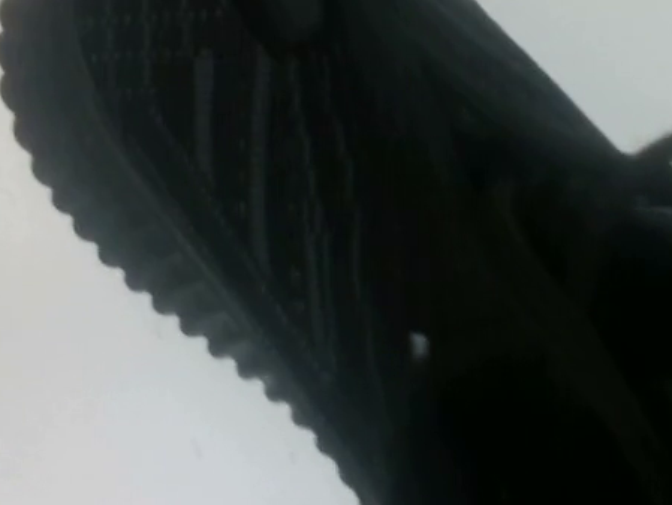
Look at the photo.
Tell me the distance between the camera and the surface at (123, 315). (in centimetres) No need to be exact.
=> 43
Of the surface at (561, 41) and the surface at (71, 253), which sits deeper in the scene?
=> surface at (561, 41)
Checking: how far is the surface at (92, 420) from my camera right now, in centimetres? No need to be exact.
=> 40
